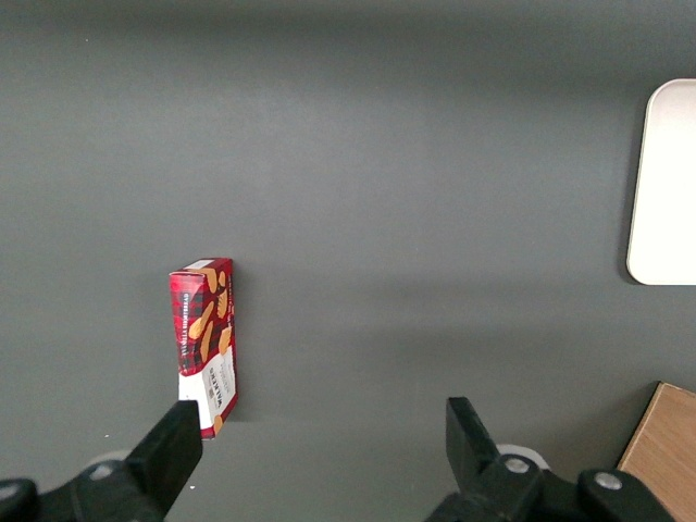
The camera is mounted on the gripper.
Taking depth into account, point <5, 179> and point <189, 39> are 27.0 cm apart.
The scene depth at point <97, 141> is 51.8 cm.
Seen from the camera, point <665, 239> lies at a depth of 54.7 cm.
The z-distance from the camera to point <475, 244> is 54.4 cm.
Measured from the camera, point <560, 19> is 50.2 cm away.
The distance from the camera to point <189, 39> is 50.1 cm.
